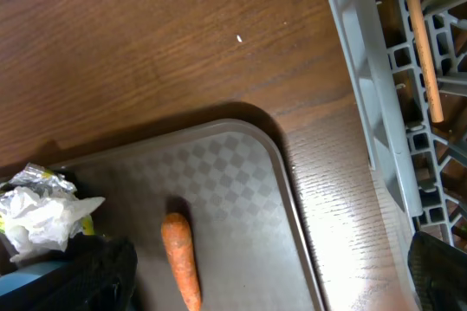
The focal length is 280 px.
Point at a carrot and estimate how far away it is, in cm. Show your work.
Pixel: (175, 228)
Edge pixels: (171, 265), (194, 259)
Span in the image = sqrt((194 - 171)^2 + (265 - 259)^2) = 24 px
Physical span: about 2.5 cm
Depth = focal length * physical span / span in the image = 280 * 2.5 / 24 = 29.2 cm
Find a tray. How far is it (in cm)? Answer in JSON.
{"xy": [211, 165], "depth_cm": 27.8}
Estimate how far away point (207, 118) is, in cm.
26.8
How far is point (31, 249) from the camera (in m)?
0.337
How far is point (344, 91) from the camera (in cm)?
23.8
